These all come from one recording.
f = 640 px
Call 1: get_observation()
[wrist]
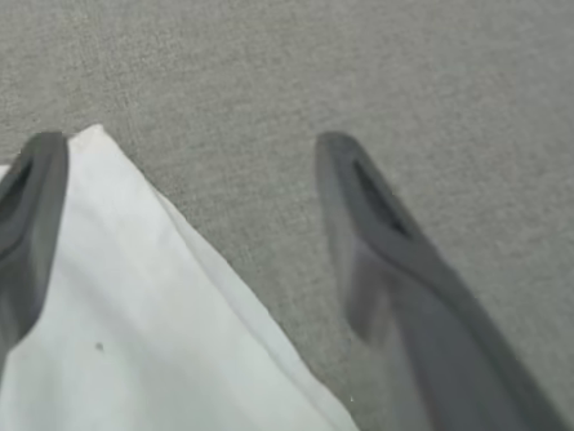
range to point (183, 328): 0.183 metres
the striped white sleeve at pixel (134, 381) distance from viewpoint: 0.176 metres
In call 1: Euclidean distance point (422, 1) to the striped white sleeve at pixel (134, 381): 0.177 metres
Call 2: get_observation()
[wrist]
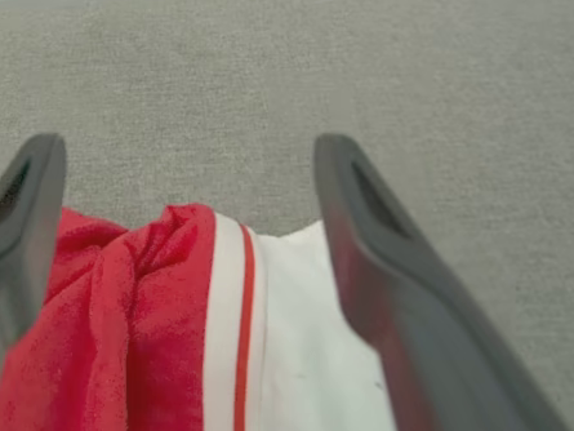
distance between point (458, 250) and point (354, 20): 0.183 metres
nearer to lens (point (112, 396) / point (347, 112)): point (112, 396)
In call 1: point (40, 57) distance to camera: 0.225 metres
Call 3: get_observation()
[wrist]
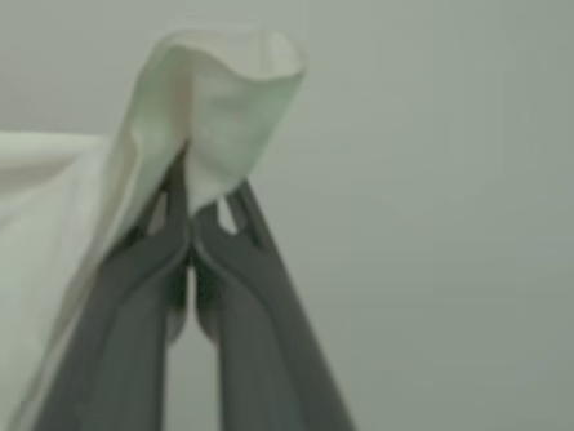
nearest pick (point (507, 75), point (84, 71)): point (84, 71)
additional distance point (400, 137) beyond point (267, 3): 0.049 metres
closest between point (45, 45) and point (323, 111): point (45, 45)
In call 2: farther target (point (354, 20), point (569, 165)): point (354, 20)
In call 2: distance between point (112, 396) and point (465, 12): 0.320 metres
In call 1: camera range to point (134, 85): 0.222 metres
